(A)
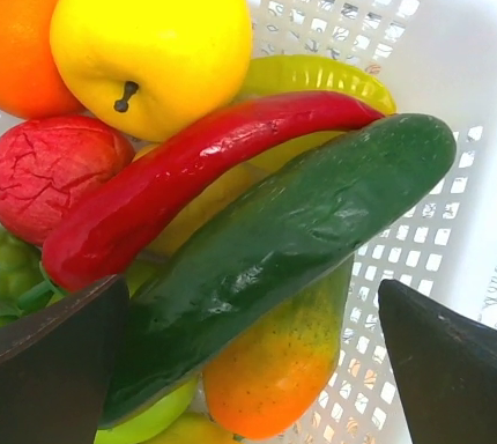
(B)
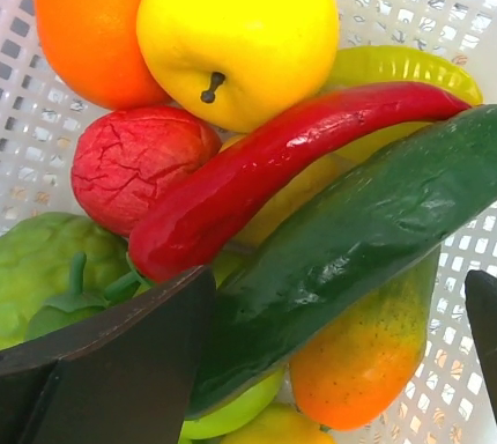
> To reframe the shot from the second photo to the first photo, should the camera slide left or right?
right
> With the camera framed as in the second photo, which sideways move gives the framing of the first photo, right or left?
right
